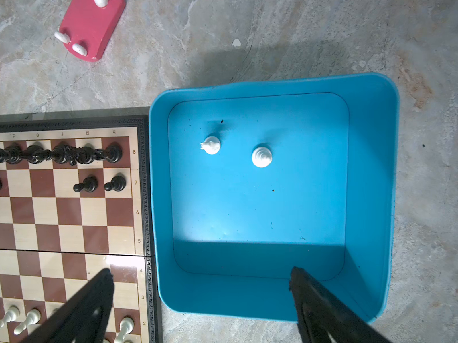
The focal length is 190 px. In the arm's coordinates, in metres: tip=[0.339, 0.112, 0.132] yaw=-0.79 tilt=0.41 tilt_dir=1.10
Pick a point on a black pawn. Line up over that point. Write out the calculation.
Black pawn: at (89, 185)
Going straight down, the gripper lands at: (213, 208)
Offset right in the image: about -0.131 m
Offset up in the image: about 0.026 m
Image right, in the arm's axes = (cos(yaw), sin(yaw)) = (cos(-0.79), sin(-0.79)) = (0.704, -0.710)
Image up, in the arm's axes = (-sin(yaw), cos(yaw)) = (0.710, 0.704)
Move = offset right * image right + offset up * image up = -0.131 * (0.704, -0.710) + 0.026 * (0.710, 0.704) = (-0.074, 0.111) m
Target = tip + move = (0.339, 0.112) + (-0.074, 0.111) = (0.265, 0.223) m
Length of the move = sqrt((-0.074)^2 + 0.111^2) = 0.133 m
Lined up before the move (within 0.02 m)? 0.133 >= 0.02, so no
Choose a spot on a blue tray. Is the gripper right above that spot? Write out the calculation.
Blue tray: at (243, 220)
Going straight down, the gripper lands at: (213, 208)
Offset right in the image: about 0.033 m
Offset up in the image: about -0.012 m
Image right, in the arm's axes = (cos(yaw), sin(yaw)) = (cos(-0.79), sin(-0.79)) = (0.704, -0.710)
Image up, in the arm's axes = (-sin(yaw), cos(yaw)) = (0.710, 0.704)
Move = offset right * image right + offset up * image up = 0.033 * (0.704, -0.710) + (-0.012) * (0.710, 0.704) = (0.015, -0.032) m
Target = tip + move = (0.339, 0.112) + (0.015, -0.032) = (0.354, 0.080) m
Length of the move = sqrt(0.015^2 + (-0.032)^2) = 0.035 m
Lined up (within 0.02 m)? 0.035 >= 0.02, so no
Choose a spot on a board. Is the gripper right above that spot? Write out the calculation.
Board: at (30, 238)
Going straight down, the gripper lands at: (213, 208)
Offset right in the image: about -0.221 m
Offset up in the image: about -0.040 m
Image right, in the arm's axes = (cos(yaw), sin(yaw)) = (cos(-0.79), sin(-0.79)) = (0.704, -0.710)
Image up, in the arm's axes = (-sin(yaw), cos(yaw)) = (0.710, 0.704)
Move = offset right * image right + offset up * image up = -0.221 * (0.704, -0.710) + (-0.040) * (0.710, 0.704) = (-0.184, 0.129) m
Target = tip + move = (0.339, 0.112) + (-0.184, 0.129) = (0.155, 0.241) m
Length of the move = sqrt((-0.184)^2 + 0.129^2) = 0.225 m
Lined up (within 0.02 m)? 0.225 >= 0.02, so no
